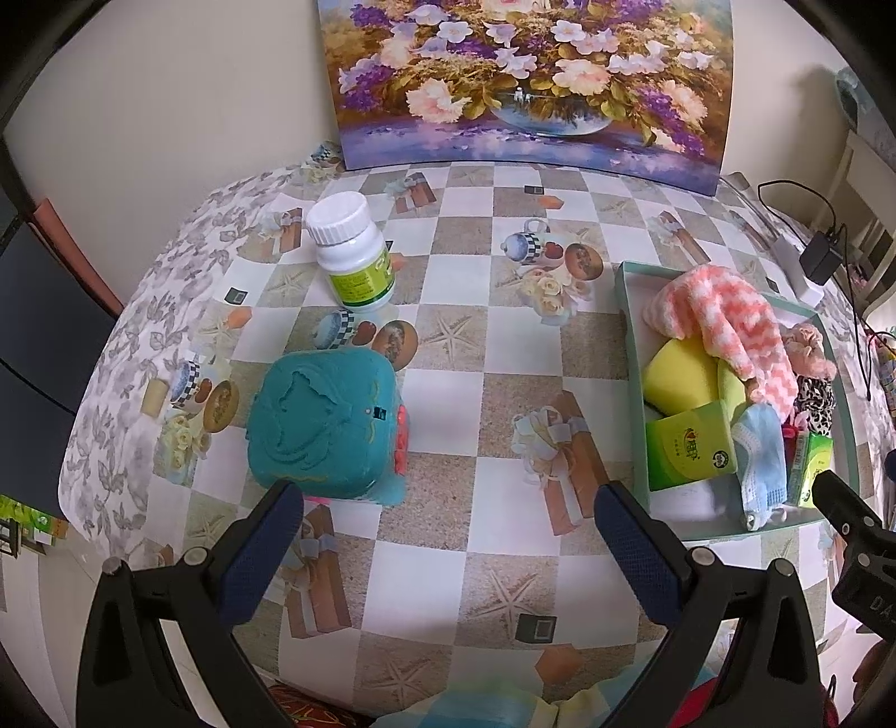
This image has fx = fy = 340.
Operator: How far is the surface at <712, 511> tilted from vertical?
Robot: 89 degrees
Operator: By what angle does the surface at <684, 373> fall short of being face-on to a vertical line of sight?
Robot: 9 degrees
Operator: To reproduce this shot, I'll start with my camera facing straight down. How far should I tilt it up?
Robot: 31 degrees
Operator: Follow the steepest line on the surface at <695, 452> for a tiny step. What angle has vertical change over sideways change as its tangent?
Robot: 48 degrees
